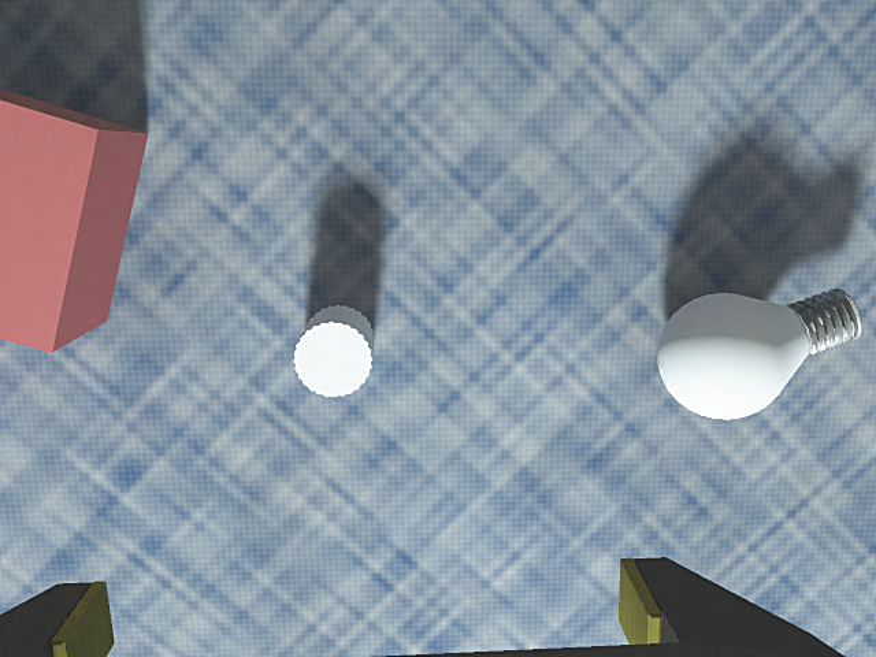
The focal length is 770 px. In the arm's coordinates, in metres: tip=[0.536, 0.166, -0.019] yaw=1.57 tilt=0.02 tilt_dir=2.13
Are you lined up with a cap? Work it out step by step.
Cap: pixel (336, 351)
Where the gripper would land: (377, 438)
Gap right in the picture: about -0.008 m
Gap up in the picture: about 0.030 m
Picture right, in the arm's axes = (cos(yaw), sin(yaw)) = (cos(1.57), sin(1.57)) = (0.001, 1.000)
Picture up, in the arm's axes = (-sin(yaw), cos(yaw)) = (-1.000, 0.001)
Move = gap right * picture right + gap up * picture up = -0.008 * (0.001, 1.000) + 0.030 * (-1.000, 0.001) = (-0.030, -0.008) m
Target = tip + move = (0.536, 0.166) + (-0.030, -0.008) = (0.506, 0.158) m
Distance to move = sqrt((-0.030)^2 + (-0.008)^2) = 0.031 m
Lined up (within 0.02 m)? 0.031 >= 0.02, so no
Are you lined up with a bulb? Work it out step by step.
Bulb: pixel (748, 348)
Where the gripper would land: (377, 438)
Gap right in the picture: about 0.086 m
Gap up in the picture: about 0.029 m
Picture right, in the arm's axes = (cos(yaw), sin(yaw)) = (cos(1.57), sin(1.57)) = (0.001, 1.000)
Picture up, in the arm's axes = (-sin(yaw), cos(yaw)) = (-1.000, 0.001)
Move = gap right * picture right + gap up * picture up = 0.086 * (0.001, 1.000) + 0.029 * (-1.000, 0.001) = (-0.029, 0.086) m
Target = tip + move = (0.536, 0.166) + (-0.029, 0.086) = (0.507, 0.252) m
Distance to move = sqrt((-0.029)^2 + 0.086^2) = 0.091 m
Lined up (within 0.02 m)? 0.091 >= 0.02, so no
